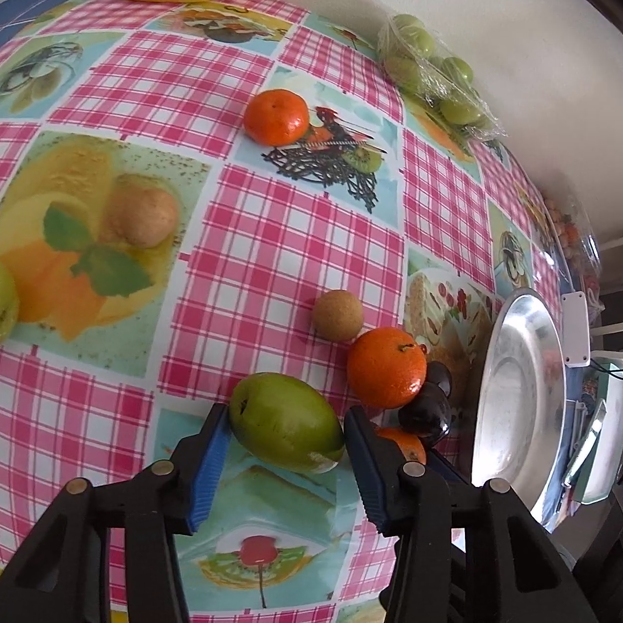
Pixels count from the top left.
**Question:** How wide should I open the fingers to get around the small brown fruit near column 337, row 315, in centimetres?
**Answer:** Looks like 2.4 cm.

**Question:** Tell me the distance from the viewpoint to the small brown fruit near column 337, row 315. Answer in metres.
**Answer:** The small brown fruit near column 337, row 315 sits about 0.136 m away.

